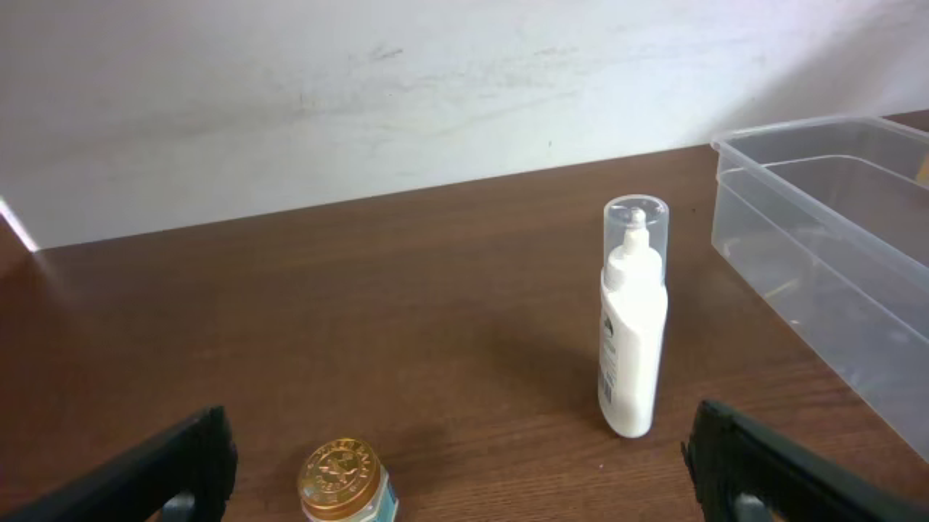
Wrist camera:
1. If you average the pixel positions of the bottle at x=633, y=295 and the jar, is the result to the right or left of the jar?
[1] left
[2] right
2
2. Starting above the bottle at x=633, y=295, does the gripper need to move left in the image to reach the jar?
[1] no
[2] yes
2
